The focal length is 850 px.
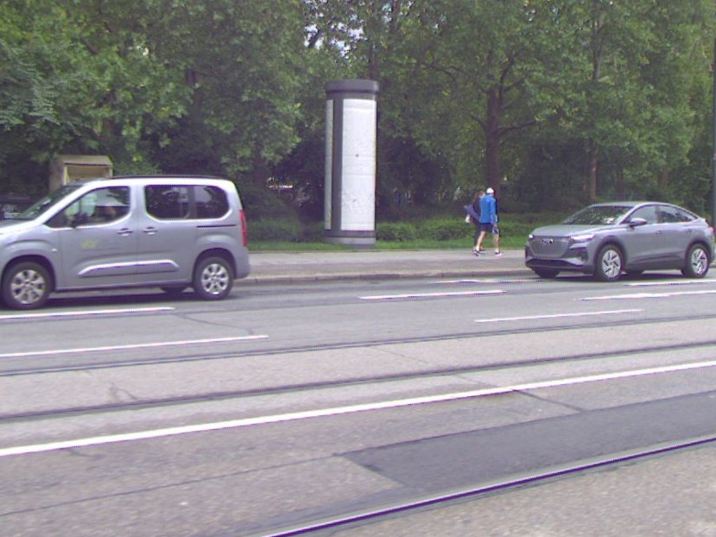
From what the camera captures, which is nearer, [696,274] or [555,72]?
[696,274]

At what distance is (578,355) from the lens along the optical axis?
26.8 ft

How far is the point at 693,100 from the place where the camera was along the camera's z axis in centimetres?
3597

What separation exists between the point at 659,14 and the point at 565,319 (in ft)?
79.2

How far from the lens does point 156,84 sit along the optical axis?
19.1 metres

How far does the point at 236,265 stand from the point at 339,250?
26.0 feet

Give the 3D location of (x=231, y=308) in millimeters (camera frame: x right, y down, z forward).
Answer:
(-1623, 493, 10848)

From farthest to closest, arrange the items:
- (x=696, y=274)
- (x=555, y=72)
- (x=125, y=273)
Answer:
(x=555, y=72) > (x=696, y=274) > (x=125, y=273)

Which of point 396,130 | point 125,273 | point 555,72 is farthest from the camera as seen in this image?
point 396,130

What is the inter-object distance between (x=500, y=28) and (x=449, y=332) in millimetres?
20915

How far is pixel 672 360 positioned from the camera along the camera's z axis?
7.80 meters

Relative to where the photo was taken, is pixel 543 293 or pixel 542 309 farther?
pixel 543 293

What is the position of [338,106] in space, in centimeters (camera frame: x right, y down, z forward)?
(-54, -423, 2292)

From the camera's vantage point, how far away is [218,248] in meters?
12.9

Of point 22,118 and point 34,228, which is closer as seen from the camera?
point 34,228

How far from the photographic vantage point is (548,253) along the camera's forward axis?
18.0 m

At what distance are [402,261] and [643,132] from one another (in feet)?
53.6

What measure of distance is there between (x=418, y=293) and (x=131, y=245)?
175 inches

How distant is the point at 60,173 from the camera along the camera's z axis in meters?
18.6

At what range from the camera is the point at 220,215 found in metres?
12.8

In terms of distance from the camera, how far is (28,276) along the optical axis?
1126cm

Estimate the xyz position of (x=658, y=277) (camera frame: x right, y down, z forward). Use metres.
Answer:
(5.66, 0.14, 16.82)

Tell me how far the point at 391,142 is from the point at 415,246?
1238cm
